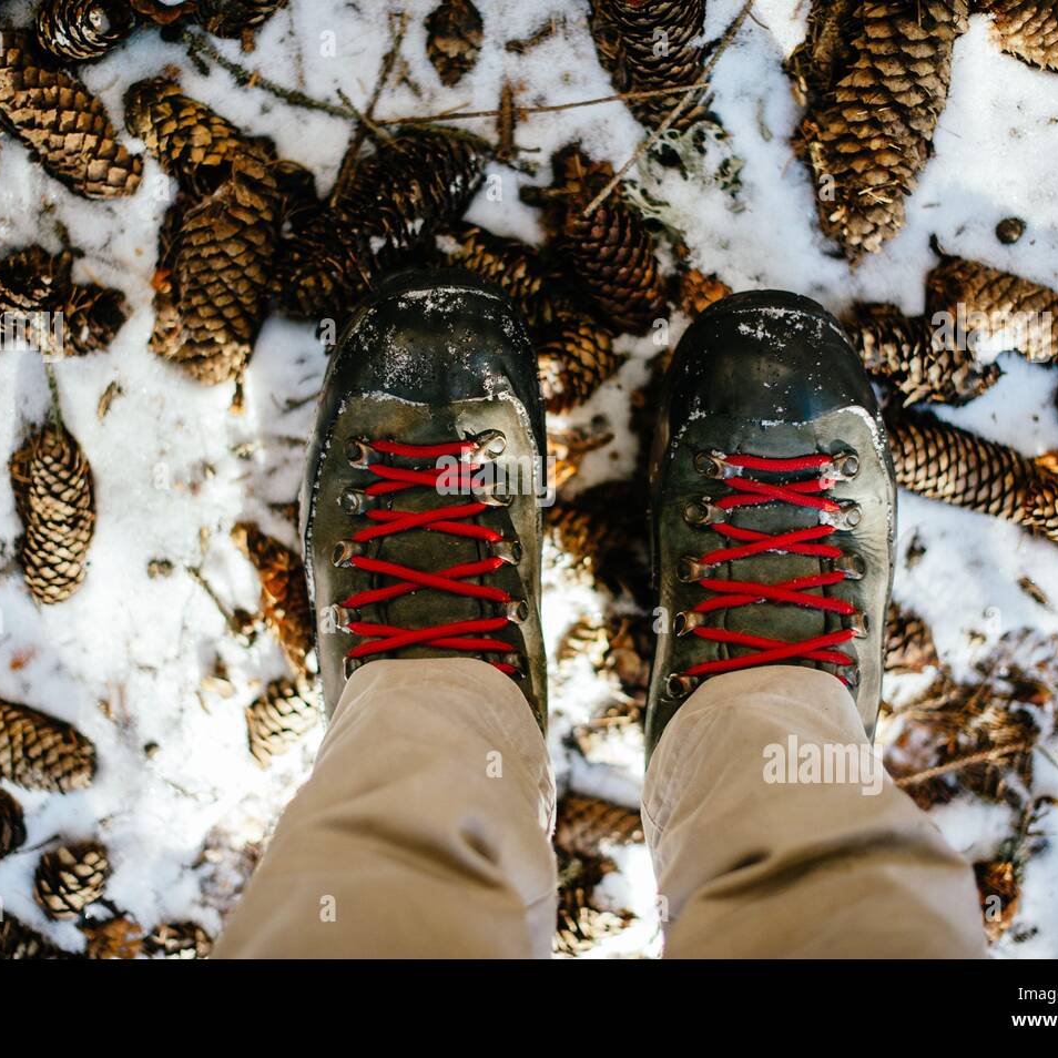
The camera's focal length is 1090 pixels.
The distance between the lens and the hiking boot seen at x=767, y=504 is 546 millimetres.
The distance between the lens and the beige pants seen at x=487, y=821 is 401 millimetres.
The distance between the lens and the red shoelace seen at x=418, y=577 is 527 millimetres.
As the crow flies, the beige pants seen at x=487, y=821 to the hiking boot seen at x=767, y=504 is 235 millimetres.
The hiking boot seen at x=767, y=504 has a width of 118 millimetres.
